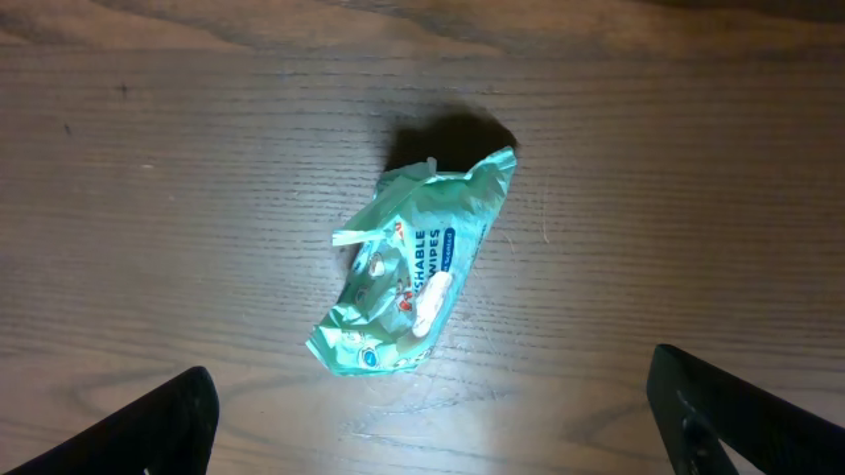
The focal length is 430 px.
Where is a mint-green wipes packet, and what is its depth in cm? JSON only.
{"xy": [411, 269], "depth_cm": 16.1}
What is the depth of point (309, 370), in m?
0.254
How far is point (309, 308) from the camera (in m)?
0.233
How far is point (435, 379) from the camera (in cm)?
24.9
